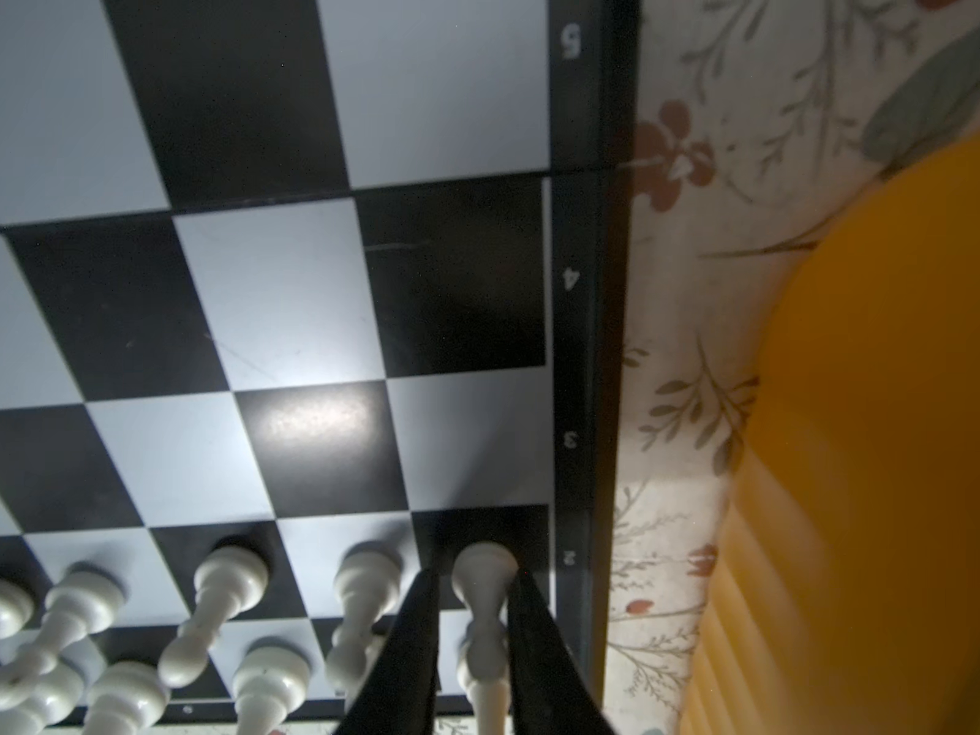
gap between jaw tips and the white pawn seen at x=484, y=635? About 0.4 in straight-line.
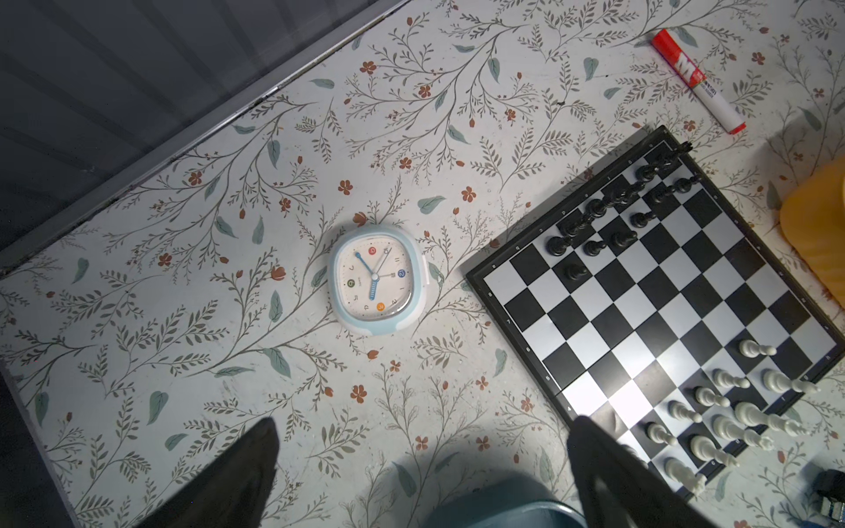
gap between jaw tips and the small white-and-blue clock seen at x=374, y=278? About 8.1 in straight-line.
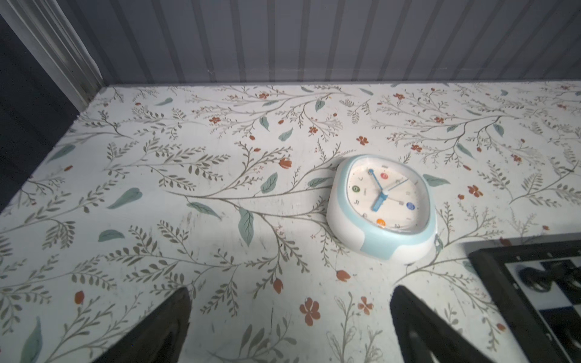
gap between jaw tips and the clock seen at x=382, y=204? About 5.3 in straight-line.
